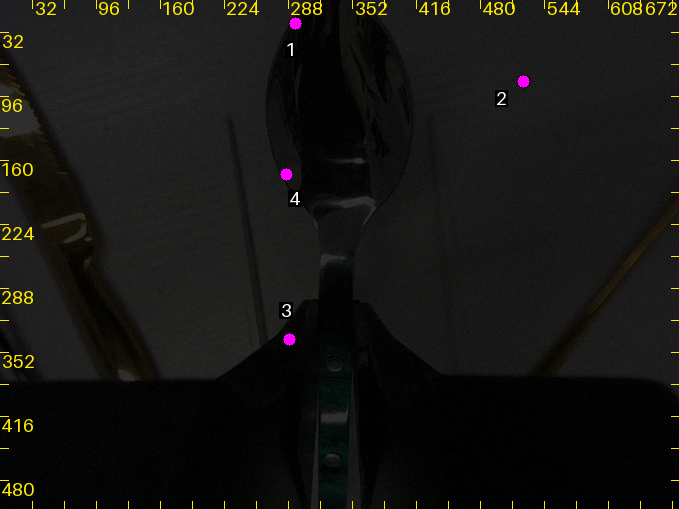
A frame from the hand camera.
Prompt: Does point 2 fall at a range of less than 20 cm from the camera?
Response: Yes

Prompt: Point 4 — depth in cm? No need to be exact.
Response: Roughly 13 cm

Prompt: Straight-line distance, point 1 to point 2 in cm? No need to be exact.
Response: Roughly 9 cm

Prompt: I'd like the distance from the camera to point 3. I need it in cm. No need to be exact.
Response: Roughly 10 cm

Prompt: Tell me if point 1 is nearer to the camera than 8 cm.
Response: No

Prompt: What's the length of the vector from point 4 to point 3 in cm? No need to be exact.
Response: Roughly 5 cm

